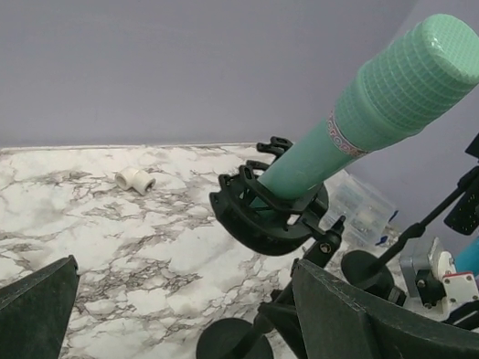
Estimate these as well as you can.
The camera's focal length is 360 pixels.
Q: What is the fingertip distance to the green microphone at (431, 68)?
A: 16.2 cm
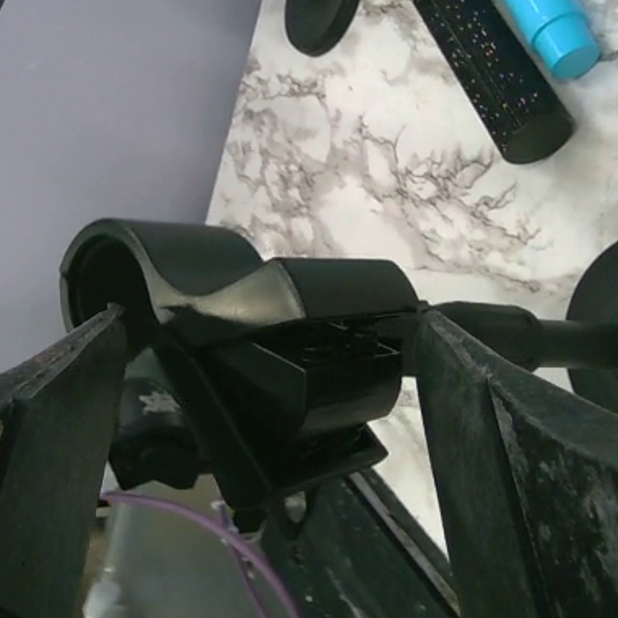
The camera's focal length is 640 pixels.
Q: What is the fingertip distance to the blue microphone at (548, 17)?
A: 25.4 cm
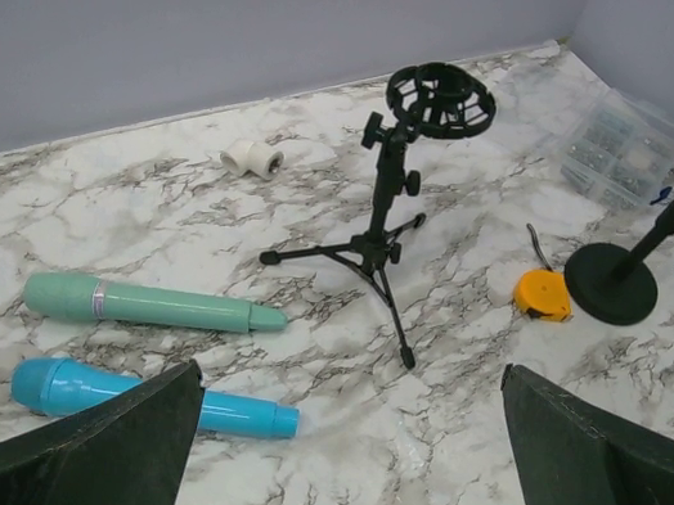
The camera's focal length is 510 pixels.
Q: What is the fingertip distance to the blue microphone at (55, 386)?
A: 35.8 cm
